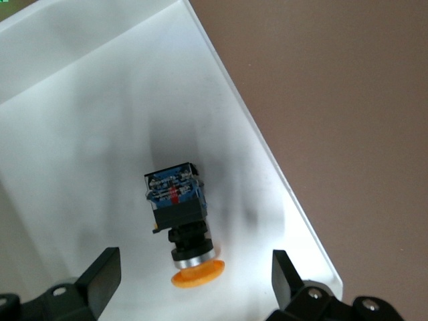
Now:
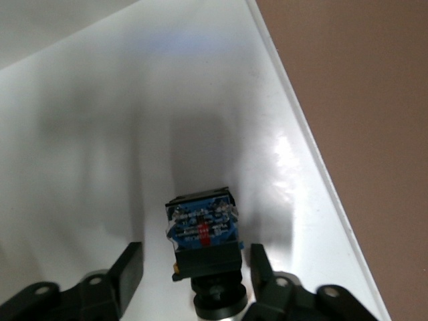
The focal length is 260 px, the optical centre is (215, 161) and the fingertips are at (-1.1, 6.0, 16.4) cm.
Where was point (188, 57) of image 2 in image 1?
[158, 69]
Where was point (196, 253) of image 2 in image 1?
[168, 209]
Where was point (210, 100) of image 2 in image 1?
[177, 100]
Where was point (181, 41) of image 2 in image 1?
[153, 59]
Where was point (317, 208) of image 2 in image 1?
[266, 176]
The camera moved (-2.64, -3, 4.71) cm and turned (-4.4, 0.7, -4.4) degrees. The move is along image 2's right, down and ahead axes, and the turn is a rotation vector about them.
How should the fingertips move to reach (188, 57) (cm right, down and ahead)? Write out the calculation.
Match in image 1: (158, 69)
Lens distortion: small
With the camera's turn undone = (158, 69) rotated by (4.4, -0.7, 4.4) degrees = (161, 41)
Disparity in x = 161 - 188 = -27 px
Pixels from centre = 161 - 215 = -54 px
Depth = (focal length * move right - pixels from centre * move ahead) / disparity = (260 * (-2.64) - (-54) * 4.71) / (-27) = (-686.4 - (-254.34)) / (-27) = -432.06 / (-27) = 16.0 cm
Right of the camera = (x - centre x) * depth / focal length = (188 - 215) * 16.0 / 260 = -1.7 cm
Down from the camera = (y - centre y) * depth / focal length = (57 - 161) * 16.0 / 260 = -6.4 cm
From the fingertips = (right, down, depth) - fingertips = (-1.7, -6.4, 16.0) - (-1.1, 6.0, 16.4) = (-0.6, -12.4, -0.4) cm
Between the fingers? no
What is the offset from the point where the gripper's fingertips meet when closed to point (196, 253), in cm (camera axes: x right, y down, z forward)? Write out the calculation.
Match in image 1: (168, 209)
Lens distortion: small
With the camera's turn undone = (168, 209) rotated by (4.4, -0.7, 4.4) degrees = (162, 185)
Disparity in y = 185 - 253 = -68 px
Pixels from centre = 185 - 161 = 24 px
Depth = (focal length * move down - pixels from centre * move ahead) / disparity = (260 * (-3) - 24 * 4.71) / (-68) = (-780 - 113.04) / (-68) = -893.04 / (-68) = 13.1 cm
Right of the camera = (x - centre x) * depth / focal length = (196 - 215) * 13.1 / 260 = -1.0 cm
Down from the camera = (y - centre y) * depth / focal length = (253 - 161) * 13.1 / 260 = 4.6 cm
From the fingertips = (right, down, depth) - fingertips = (-1.0, 4.6, 13.1) - (-1.1, 6.0, 16.4) = (0.1, -1.4, -3.3) cm
Between the fingers? maybe
